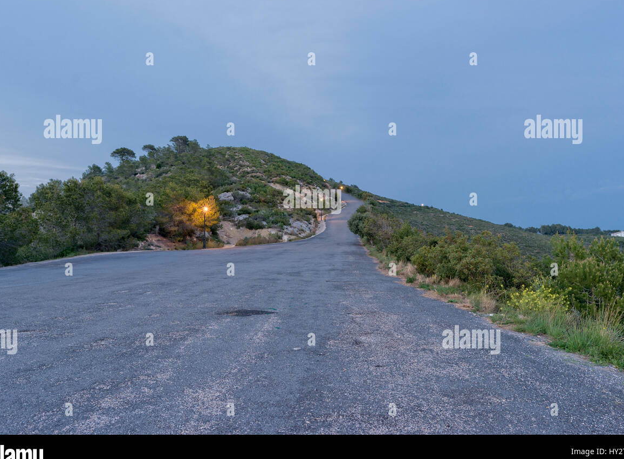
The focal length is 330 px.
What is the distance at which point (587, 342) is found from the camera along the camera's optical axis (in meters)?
5.50

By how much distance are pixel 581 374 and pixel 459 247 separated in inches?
303

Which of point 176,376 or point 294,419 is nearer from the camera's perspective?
point 294,419

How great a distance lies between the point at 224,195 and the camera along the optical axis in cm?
5347

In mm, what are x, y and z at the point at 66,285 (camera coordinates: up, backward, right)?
(-1901, -11281, -8330)

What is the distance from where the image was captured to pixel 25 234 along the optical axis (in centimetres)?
1913

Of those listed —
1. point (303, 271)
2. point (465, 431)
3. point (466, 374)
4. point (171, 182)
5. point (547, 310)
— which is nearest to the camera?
point (465, 431)

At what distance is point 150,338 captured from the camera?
5656mm

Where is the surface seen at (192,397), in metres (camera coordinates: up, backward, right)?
(-1.83, -3.65, -1.30)

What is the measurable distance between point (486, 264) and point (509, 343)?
17.2 ft

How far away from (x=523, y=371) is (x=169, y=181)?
4404cm

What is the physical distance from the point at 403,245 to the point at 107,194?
79.8 feet

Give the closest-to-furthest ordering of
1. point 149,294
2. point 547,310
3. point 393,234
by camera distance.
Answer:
point 547,310
point 149,294
point 393,234

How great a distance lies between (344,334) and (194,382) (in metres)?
2.96

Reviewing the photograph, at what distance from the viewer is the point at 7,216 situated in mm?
18337

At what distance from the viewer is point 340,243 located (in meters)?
37.5

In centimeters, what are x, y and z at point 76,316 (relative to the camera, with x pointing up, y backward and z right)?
(-187, -714, -506)

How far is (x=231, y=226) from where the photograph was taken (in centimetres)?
4510

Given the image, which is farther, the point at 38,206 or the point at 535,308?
the point at 38,206

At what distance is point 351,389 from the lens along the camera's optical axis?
12.8 feet

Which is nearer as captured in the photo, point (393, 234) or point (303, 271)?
point (303, 271)

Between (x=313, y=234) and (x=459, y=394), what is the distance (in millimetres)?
46967
